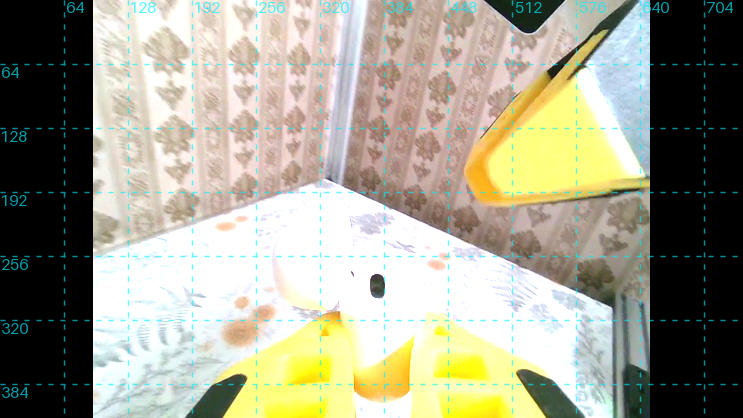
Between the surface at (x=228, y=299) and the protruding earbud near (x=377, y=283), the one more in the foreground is the protruding earbud near (x=377, y=283).
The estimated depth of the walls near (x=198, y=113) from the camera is 605mm.
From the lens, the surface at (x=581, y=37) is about 155mm away.
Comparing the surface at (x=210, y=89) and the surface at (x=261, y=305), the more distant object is the surface at (x=210, y=89).
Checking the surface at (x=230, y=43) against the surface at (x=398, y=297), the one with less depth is the surface at (x=398, y=297).
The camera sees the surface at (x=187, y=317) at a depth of 444mm.
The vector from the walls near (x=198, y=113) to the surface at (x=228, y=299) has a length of 341mm.
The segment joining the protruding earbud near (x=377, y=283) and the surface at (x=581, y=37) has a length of 156mm.
